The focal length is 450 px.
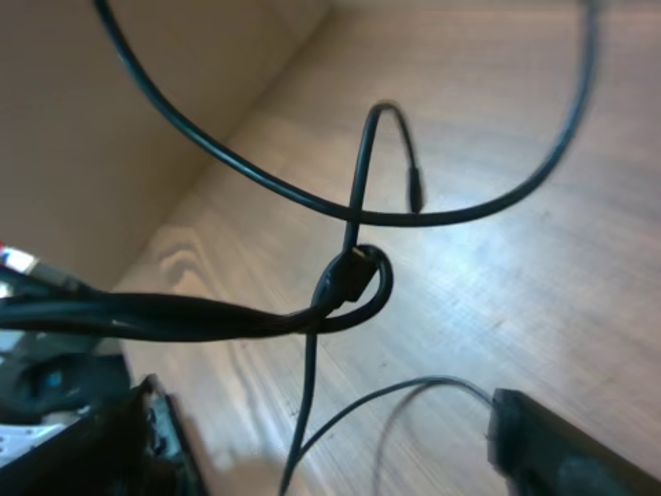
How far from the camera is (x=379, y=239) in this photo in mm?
557

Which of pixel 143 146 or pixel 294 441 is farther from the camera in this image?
pixel 143 146

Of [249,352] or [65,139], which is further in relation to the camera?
[65,139]

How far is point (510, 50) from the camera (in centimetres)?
57.5

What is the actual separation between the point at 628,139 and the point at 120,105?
2.604ft

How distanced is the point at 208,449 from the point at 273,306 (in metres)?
0.198

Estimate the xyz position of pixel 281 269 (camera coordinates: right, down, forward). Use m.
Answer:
(-0.070, 0.031, 0.643)

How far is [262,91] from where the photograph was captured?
94.6cm

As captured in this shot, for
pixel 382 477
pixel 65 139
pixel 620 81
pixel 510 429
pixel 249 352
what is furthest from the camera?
pixel 65 139

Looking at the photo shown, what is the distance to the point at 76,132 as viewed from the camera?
798 mm

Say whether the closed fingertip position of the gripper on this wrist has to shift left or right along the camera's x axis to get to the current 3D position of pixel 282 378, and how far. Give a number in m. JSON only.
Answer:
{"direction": "left", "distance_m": 0.057}

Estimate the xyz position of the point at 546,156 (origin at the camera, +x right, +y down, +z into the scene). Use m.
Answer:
(0.228, -0.097, 0.471)

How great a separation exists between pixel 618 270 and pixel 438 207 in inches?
7.91

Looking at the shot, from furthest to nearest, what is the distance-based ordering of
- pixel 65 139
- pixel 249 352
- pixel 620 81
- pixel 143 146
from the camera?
pixel 143 146
pixel 65 139
pixel 249 352
pixel 620 81

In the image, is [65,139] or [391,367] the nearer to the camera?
[391,367]

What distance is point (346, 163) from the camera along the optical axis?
26.30 inches

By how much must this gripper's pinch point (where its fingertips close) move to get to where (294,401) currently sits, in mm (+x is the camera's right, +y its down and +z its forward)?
(-41, 143, 421)

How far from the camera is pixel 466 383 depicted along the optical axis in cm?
40.7

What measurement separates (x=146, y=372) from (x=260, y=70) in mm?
626

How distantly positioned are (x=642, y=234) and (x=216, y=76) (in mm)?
779

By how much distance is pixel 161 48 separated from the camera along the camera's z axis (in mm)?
814

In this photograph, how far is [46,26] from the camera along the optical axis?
0.713 meters

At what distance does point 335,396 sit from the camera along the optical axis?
485 millimetres

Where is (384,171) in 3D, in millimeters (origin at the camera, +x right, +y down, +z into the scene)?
(74, -104, 609)

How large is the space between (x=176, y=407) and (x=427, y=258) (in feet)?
1.375

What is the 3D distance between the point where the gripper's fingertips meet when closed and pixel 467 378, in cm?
34.9

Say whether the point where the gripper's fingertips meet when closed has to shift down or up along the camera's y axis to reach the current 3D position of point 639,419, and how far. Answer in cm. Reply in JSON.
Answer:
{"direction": "down", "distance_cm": 8.9}
